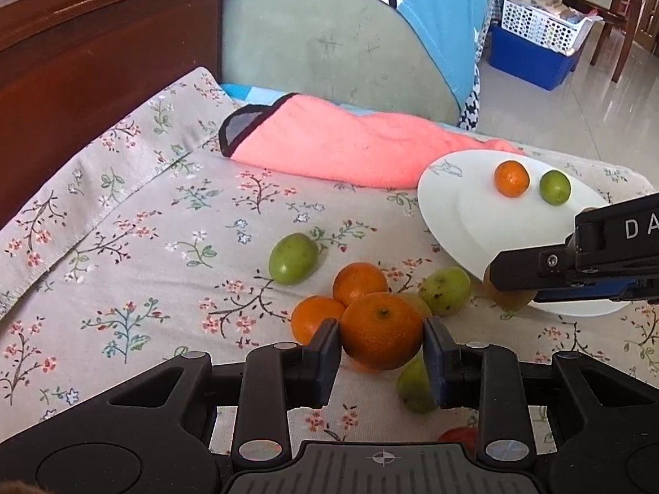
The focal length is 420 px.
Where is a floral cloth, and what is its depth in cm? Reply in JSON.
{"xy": [135, 259], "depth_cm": 25.1}
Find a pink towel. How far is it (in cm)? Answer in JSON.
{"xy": [301, 135], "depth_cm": 35.9}
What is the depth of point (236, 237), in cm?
28.3
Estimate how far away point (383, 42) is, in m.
0.457
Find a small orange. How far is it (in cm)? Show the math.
Position in the image: (361, 278)
Edges: (332, 290), (382, 273)
Apparent size = √((382 − 332)² + (290 − 273)²) = 53 px
Real size ≈ 3.0 cm
Depth = focal length × real size / apparent size = 420 × 3.0 / 53 = 23.8 cm
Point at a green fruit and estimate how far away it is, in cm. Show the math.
Position in the image: (295, 254)
Edges: (273, 279), (312, 240)
Apparent size = √((312 − 273)² + (279 − 240)²) = 55 px
Real size ≈ 3.4 cm
Depth = focal length × real size / apparent size = 420 × 3.4 / 55 = 26.0 cm
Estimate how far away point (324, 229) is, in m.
0.307
